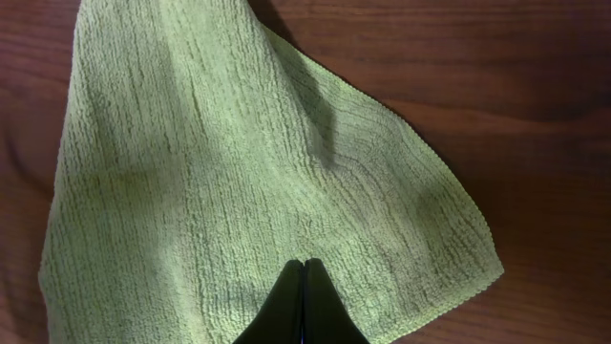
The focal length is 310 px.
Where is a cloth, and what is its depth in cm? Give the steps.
Location: (241, 167)
Edges: (56, 172), (451, 172)
Span in the image = 451 − 56 = 395 px
Actual span ≈ 24.7 cm
Distance = focal length × actual span / span in the image = 310 × 24.7 / 395 = 19.4 cm
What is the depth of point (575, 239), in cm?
16.0
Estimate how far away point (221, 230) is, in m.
0.197
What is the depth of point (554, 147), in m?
0.171
